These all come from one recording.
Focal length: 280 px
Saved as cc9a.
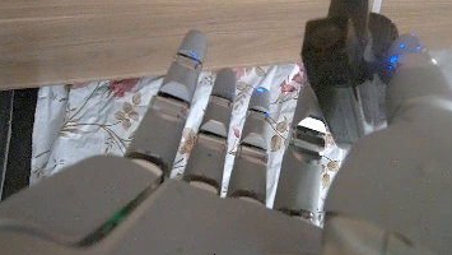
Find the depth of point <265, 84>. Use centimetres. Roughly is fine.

54 cm

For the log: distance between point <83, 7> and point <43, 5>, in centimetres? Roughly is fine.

4 cm

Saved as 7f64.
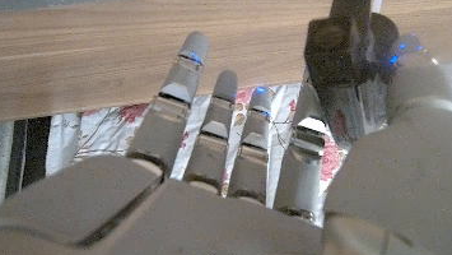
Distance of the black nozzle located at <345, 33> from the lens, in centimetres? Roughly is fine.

8 cm

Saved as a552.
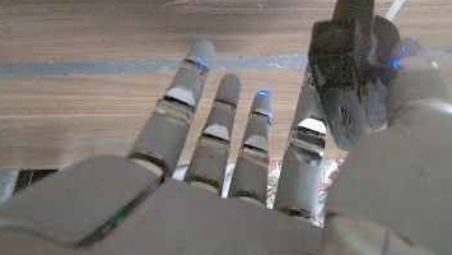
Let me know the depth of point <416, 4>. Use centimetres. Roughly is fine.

19 cm

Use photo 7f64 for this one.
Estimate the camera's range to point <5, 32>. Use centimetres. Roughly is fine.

37 cm

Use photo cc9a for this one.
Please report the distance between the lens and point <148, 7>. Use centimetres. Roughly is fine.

39 cm

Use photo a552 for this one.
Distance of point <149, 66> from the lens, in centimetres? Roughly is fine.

28 cm

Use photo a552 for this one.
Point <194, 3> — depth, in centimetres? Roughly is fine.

21 cm

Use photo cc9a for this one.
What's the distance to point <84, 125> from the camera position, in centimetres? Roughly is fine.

58 cm

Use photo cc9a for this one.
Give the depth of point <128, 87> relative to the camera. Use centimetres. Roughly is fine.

58 cm

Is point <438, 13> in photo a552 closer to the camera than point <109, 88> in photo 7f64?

yes

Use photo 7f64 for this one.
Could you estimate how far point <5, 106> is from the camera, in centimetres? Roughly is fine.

54 cm

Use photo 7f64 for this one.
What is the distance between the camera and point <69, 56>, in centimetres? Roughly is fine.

42 cm

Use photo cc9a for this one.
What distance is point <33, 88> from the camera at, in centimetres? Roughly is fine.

62 cm

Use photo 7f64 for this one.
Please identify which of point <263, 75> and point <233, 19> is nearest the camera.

point <233, 19>

